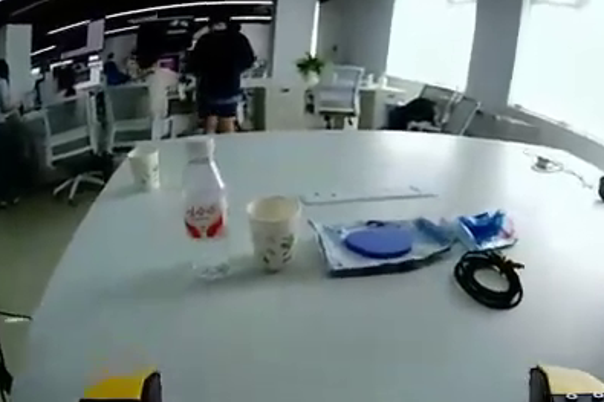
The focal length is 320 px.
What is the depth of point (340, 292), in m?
0.40
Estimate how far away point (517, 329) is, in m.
0.35
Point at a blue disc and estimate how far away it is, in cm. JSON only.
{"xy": [384, 242], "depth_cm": 48.3}
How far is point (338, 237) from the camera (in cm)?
49.1
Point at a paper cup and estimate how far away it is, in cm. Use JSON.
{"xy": [268, 233], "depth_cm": 38.5}
